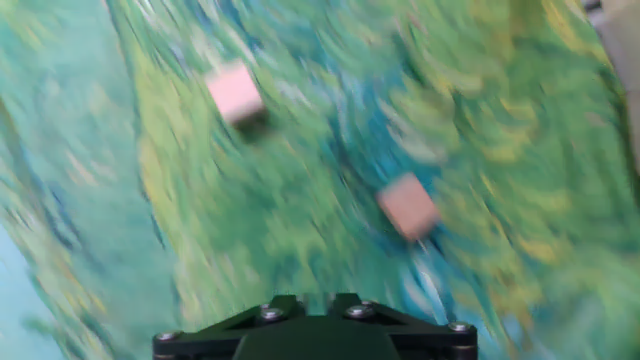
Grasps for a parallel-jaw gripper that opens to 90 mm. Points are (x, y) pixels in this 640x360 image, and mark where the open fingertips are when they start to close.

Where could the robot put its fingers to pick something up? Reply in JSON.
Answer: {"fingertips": [[206, 113], [270, 81]]}

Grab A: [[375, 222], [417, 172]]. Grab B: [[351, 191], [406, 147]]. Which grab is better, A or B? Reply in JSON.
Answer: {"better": "A", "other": "misses"}

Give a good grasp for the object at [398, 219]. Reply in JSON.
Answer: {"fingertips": [[374, 225], [433, 185]]}

